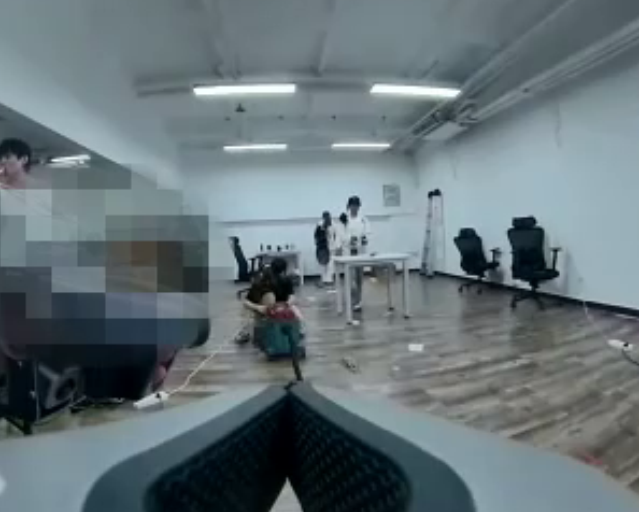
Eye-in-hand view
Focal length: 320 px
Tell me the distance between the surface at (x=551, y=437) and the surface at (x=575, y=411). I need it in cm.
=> 32.1 cm.
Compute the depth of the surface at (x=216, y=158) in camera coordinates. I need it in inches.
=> 240.2 in.
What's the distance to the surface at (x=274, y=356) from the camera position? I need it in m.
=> 2.797 m.
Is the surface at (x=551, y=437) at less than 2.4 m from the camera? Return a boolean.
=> True
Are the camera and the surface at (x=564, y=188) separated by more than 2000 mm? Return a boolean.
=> True
